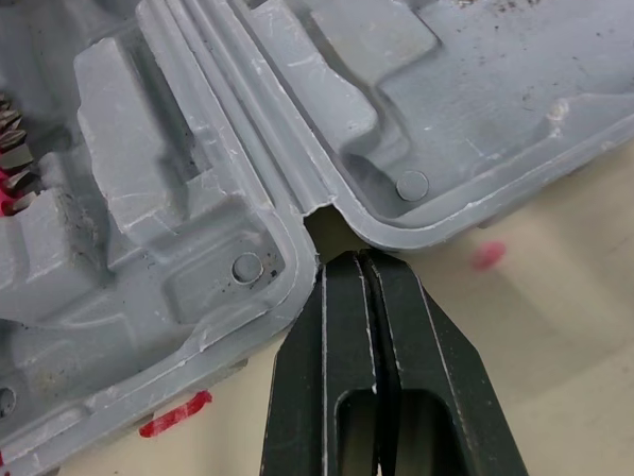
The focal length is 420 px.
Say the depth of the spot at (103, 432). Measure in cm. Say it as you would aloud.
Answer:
Eight centimetres.
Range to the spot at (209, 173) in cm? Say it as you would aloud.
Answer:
Eleven centimetres.
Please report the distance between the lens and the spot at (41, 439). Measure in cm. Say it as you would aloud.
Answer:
Eight centimetres.
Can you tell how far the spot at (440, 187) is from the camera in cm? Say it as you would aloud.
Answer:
Ten centimetres.
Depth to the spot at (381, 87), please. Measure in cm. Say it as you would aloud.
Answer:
Eleven centimetres.
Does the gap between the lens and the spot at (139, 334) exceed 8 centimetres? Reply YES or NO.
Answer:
YES.
